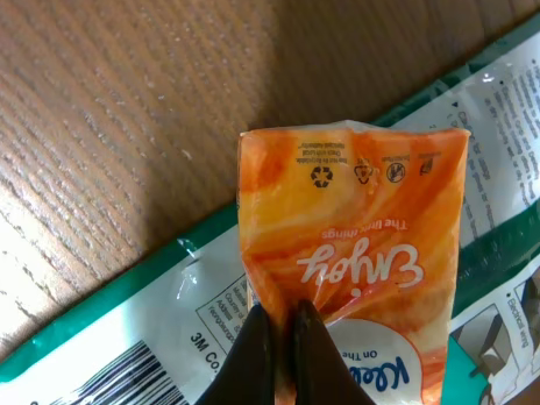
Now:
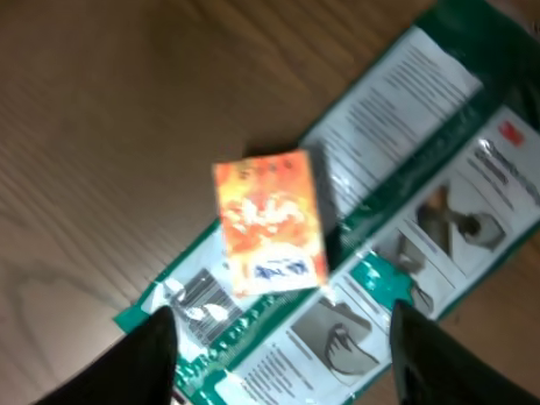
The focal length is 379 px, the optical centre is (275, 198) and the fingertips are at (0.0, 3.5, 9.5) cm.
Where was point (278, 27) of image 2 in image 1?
out of view
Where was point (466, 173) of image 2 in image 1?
out of view
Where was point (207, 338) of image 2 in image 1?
out of view
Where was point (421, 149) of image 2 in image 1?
out of view
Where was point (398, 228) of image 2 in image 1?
[497, 306]
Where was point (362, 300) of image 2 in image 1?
out of view
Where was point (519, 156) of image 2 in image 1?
out of view
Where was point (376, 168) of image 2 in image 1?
[499, 204]
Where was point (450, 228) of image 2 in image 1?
out of view
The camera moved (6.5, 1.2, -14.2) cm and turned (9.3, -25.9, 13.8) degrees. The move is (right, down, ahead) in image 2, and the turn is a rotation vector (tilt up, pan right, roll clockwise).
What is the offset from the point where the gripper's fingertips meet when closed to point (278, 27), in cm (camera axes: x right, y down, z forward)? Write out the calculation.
In image 1: out of view, so can't triangulate
Depth by eye ~ 24.1 cm
Right of the camera = (x - centre x) * depth / focal length = (278 - 275) * 24.1 / 379 = 0.2 cm
Down from the camera = (y - centre y) * depth / focal length = (27 - 198) * 24.1 / 379 = -10.9 cm
From the fingertips = (right, down, depth) - fingertips = (0.2, -10.9, 24.1) - (0.0, 3.5, 9.5) = (0.2, -14.4, 14.6) cm
If I closed now, would that point be between the fingertips? no
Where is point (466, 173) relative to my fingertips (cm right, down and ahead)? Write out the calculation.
In image 1: out of view, so can't triangulate
Depth by eye ~ 21.7 cm
Right of the camera = (x - centre x) * depth / focal length = (466 - 275) * 21.7 / 379 = 10.9 cm
Down from the camera = (y - centre y) * depth / focal length = (173 - 198) * 21.7 / 379 = -1.4 cm
From the fingertips = (right, down, depth) - fingertips = (10.9, -1.4, 21.7) - (0.0, 3.5, 9.5) = (10.9, -4.9, 12.2) cm
If I closed now, would that point be between the fingertips? no
